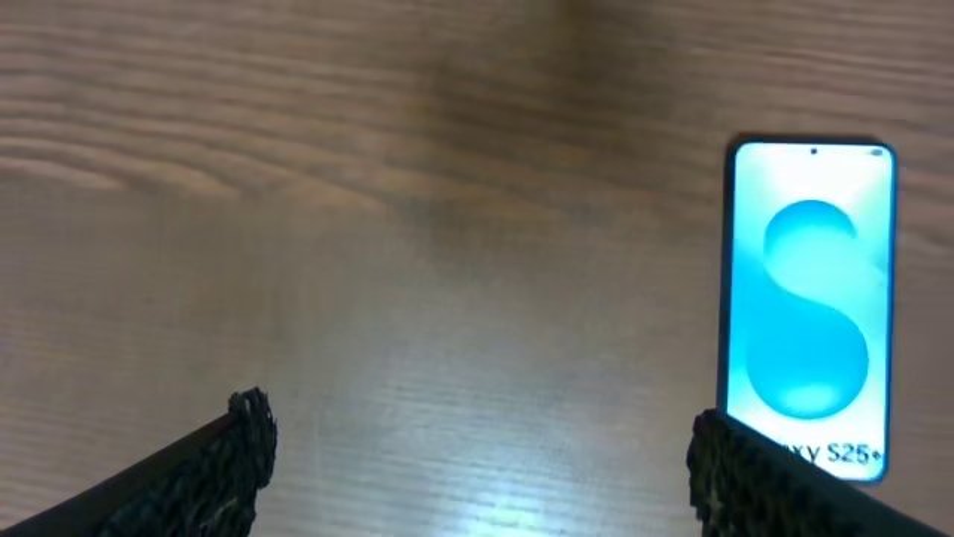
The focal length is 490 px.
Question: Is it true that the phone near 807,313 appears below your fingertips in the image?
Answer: No.

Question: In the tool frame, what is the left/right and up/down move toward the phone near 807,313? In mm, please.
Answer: Move 153 millimeters right and 45 millimeters down.

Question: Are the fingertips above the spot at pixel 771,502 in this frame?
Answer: Yes.

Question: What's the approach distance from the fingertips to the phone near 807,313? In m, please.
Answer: I'd say 0.122 meters.

